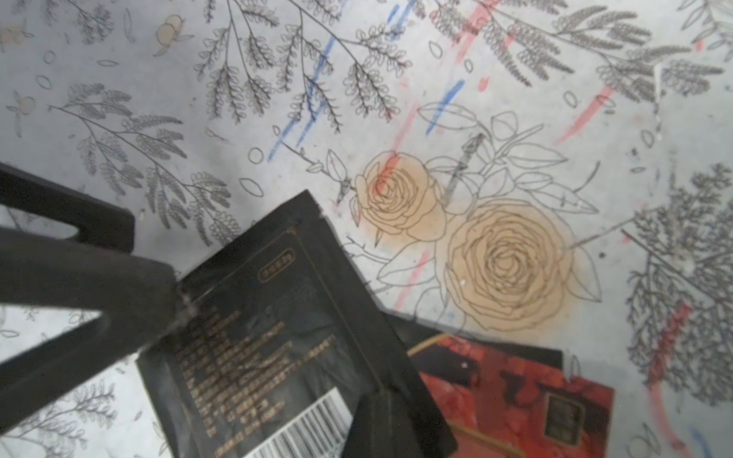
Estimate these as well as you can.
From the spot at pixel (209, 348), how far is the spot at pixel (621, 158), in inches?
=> Estimated: 6 in.
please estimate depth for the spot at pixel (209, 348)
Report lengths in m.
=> Estimated at 0.12 m.
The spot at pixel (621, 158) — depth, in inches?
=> I'd estimate 4 in.
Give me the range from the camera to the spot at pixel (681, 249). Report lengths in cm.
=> That's 9 cm.
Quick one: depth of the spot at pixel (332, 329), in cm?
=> The camera is 11 cm from the spot at pixel (332, 329).
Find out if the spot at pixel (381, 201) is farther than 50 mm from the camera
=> Yes
